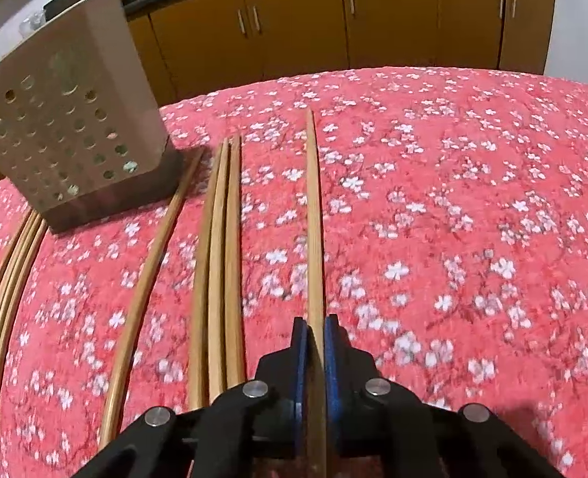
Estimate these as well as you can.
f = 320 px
Seen from the camera, of the surface at (501, 161) and the holder located at (64, 133) the further one is the surface at (501, 161).
The depth of the surface at (213, 99) is 29.3cm.
Measured from the camera, the surface at (144, 442) is 5.3cm away.
The segment joining the holder located at (64, 133) and the surface at (257, 275) has a length of 15.2cm.
In camera coordinates, the surface at (250, 90) has a depth of 29.4cm.
The camera sees the surface at (247, 278) at a depth of 15.3cm.
Straight-line distance, the surface at (247, 278) to the surface at (213, 99): 22.1cm.
